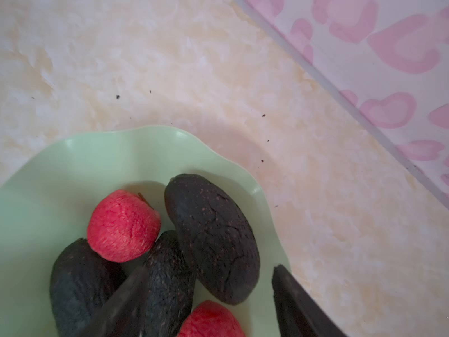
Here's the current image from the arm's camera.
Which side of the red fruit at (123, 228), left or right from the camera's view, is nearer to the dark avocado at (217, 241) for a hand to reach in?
Right.
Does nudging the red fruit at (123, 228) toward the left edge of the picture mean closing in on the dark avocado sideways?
No.
